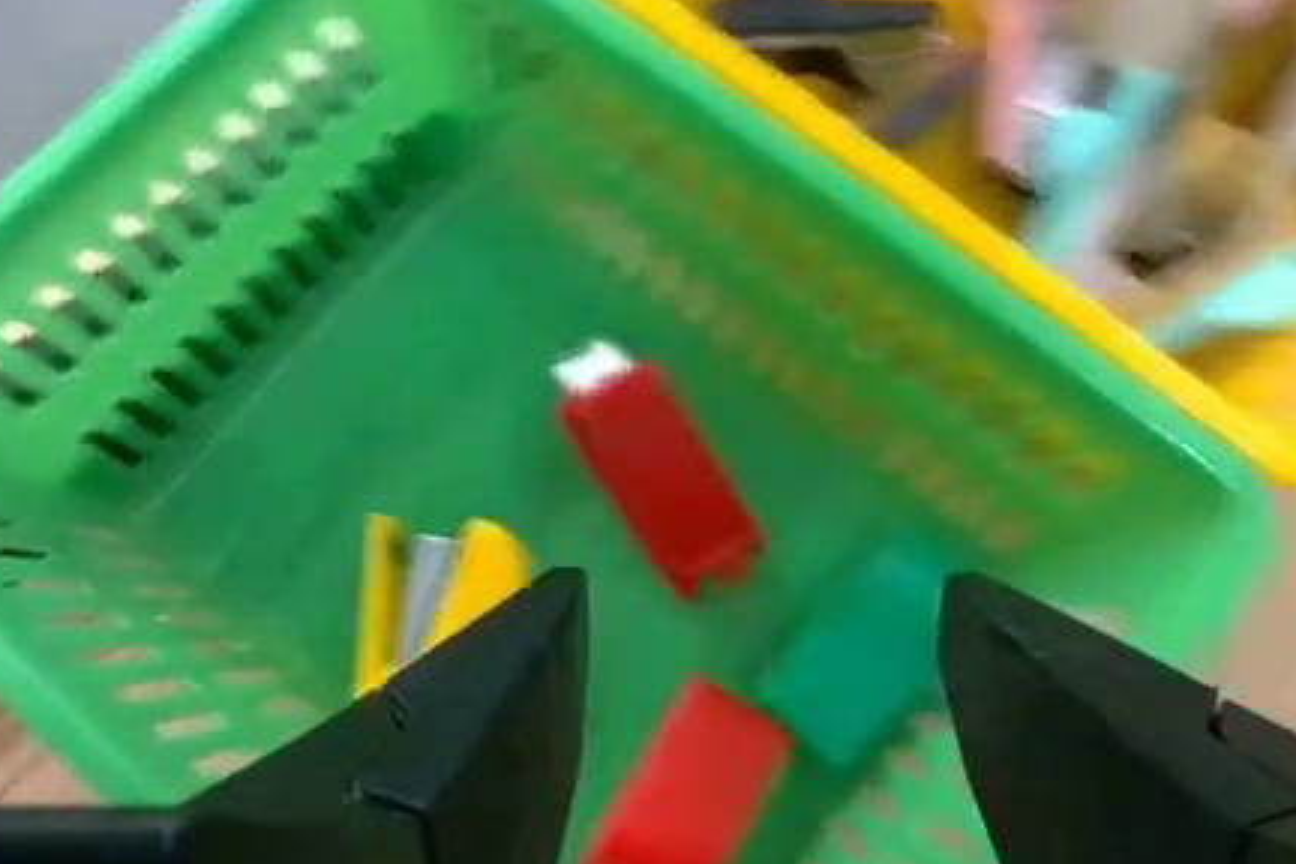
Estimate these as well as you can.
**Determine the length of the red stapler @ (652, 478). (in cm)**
4.6 centimeters

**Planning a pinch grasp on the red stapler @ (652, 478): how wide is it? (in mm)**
18 millimeters

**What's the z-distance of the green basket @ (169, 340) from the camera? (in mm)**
153 millimeters

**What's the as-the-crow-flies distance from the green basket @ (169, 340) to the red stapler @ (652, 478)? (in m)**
0.079 meters

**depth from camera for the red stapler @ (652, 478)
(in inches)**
6.2 inches

